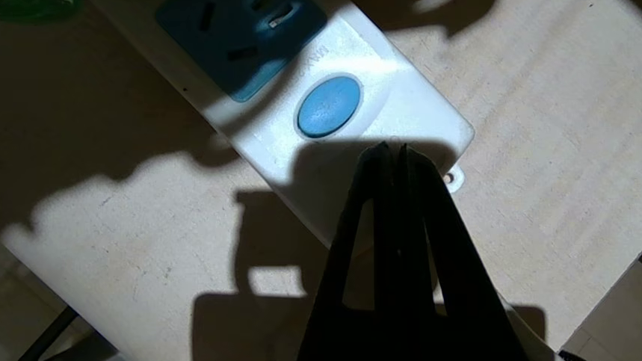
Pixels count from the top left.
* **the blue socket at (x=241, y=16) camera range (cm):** 14.6
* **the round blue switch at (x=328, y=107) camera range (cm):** 13.9
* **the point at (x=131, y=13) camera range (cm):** 14.6
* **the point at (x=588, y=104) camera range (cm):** 17.2
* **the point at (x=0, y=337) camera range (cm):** 93.2
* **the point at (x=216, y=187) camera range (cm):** 17.1
